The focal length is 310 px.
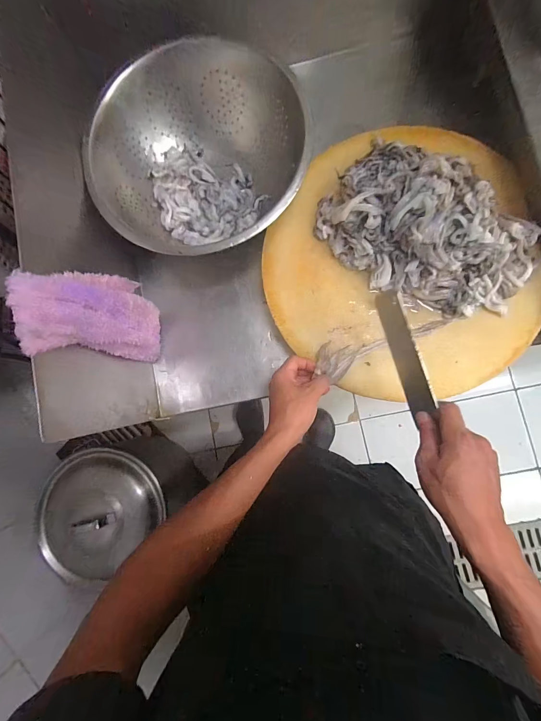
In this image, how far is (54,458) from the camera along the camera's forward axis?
125.3 centimetres

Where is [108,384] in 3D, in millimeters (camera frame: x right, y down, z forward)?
(-221, 33, 423)

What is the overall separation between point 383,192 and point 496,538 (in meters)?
0.432

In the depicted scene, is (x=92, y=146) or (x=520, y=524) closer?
(x=92, y=146)

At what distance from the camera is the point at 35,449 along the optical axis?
1195mm

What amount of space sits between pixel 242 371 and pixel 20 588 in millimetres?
990

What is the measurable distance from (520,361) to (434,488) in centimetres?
150.1

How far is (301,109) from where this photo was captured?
44.0 centimetres

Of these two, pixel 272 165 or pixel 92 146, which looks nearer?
pixel 92 146

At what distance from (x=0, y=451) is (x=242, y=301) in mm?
1130

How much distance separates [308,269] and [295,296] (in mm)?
48

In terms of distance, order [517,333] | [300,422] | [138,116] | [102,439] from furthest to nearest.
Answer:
[102,439]
[138,116]
[517,333]
[300,422]

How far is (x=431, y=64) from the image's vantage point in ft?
1.817

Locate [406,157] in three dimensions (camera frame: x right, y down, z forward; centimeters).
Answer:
(19.8, -29.5, 45.1)

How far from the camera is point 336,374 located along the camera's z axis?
471 mm

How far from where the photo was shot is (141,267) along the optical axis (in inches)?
22.31

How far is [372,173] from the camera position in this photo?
45.6 cm

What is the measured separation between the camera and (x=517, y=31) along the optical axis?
0.440m

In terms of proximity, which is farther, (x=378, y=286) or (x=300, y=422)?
(x=378, y=286)

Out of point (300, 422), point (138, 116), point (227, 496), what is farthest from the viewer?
point (138, 116)

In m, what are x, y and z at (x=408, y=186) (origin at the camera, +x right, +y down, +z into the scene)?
(0.185, -0.234, 0.417)

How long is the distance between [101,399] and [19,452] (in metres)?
1.064

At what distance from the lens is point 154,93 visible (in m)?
0.499
